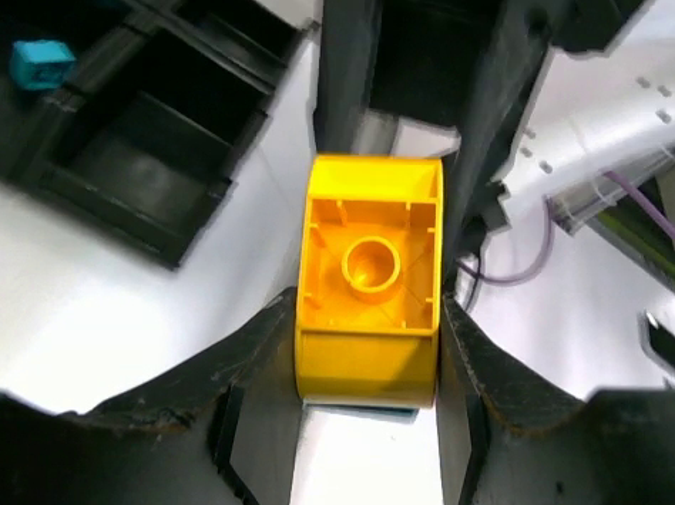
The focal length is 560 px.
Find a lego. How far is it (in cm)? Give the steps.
Pixel: (40, 61)
Edges: (42, 40), (42, 90)
Size in the image = 90 − 40 = 50 px
True size ≈ 3.9 cm
Distance = focal length × true size ÷ size in the image = 560 × 3.9 ÷ 50 = 43.7 cm
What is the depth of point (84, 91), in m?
0.379
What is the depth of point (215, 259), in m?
0.469
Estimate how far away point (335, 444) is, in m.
0.075
